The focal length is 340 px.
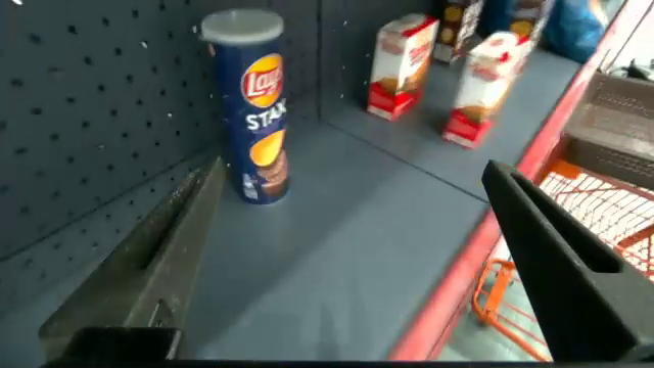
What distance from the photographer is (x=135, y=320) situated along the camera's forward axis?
0.07 metres

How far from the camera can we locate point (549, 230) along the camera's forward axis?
0.09 metres

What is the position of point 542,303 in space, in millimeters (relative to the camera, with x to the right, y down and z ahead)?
(58, 31, 90)

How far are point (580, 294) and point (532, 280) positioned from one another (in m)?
0.02

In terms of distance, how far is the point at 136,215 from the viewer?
36.6cm

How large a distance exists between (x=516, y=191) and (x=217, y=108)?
13.43 inches

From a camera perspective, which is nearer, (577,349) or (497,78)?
(577,349)

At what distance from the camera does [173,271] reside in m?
0.08

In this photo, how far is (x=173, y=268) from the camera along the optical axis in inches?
3.28

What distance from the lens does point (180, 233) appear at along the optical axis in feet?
0.29

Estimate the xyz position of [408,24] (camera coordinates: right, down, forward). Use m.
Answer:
(0.107, -0.219, 0.439)

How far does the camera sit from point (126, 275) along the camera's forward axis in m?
0.07

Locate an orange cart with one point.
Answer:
(512, 296)

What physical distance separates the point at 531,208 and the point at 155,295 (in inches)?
4.01

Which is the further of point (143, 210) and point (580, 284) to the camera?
point (143, 210)

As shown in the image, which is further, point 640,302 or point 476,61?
point 476,61

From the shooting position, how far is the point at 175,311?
84 millimetres
